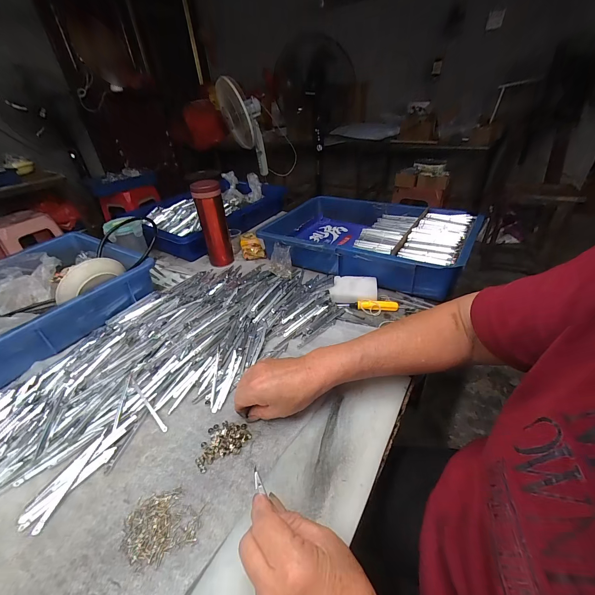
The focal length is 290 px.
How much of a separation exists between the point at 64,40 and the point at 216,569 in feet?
7.675

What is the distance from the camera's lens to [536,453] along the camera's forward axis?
0.198 m

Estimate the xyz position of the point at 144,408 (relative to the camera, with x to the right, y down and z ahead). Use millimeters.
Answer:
(-196, 142, 367)

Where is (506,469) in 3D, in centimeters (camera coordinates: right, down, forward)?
(15.7, 12.9, 21.6)

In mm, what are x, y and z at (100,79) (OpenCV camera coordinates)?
(-1082, -1196, 1575)

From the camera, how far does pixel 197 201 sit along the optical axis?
58.9 centimetres

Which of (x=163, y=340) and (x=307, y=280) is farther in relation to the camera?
(x=307, y=280)

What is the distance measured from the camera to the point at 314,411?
0.346 m

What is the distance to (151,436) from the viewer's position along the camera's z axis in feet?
1.129

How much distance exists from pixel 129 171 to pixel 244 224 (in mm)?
1365

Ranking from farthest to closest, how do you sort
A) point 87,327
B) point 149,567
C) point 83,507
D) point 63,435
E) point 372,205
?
point 372,205
point 87,327
point 63,435
point 83,507
point 149,567

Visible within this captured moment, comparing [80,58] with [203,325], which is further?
[80,58]

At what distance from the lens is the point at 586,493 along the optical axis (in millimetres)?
169

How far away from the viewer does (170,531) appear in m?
0.265

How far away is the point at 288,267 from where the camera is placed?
608mm

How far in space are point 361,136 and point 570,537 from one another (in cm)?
189.5

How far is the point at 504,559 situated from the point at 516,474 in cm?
5.5

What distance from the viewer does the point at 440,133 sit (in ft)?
4.757

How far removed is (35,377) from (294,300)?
0.398 meters

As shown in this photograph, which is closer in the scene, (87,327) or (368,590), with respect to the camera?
(368,590)

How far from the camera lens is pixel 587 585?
15.3 centimetres

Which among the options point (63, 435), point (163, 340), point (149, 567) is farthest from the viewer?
point (163, 340)

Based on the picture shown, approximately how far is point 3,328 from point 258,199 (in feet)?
2.024
